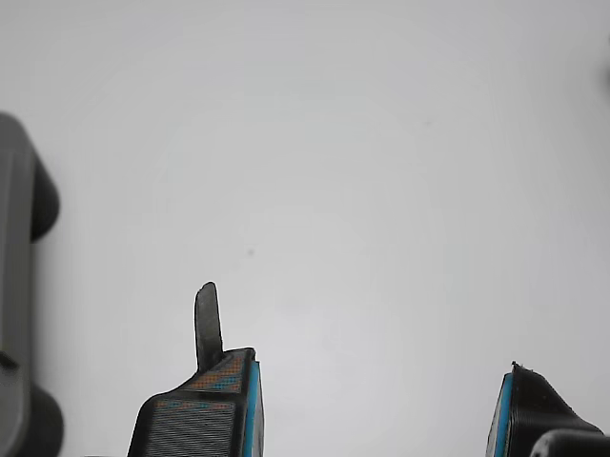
> The point at <363, 69> or the point at <325, 313>, farther from camera?
point at <363, 69>
> So how far away from us is the point at <119, 351> in this picture? Give it in mm. Digits only.
291
> Answer this for the image: the point at <204, 103> closer to the camera than the point at <362, 320>? Write 1 for yes and 0 for no.
0
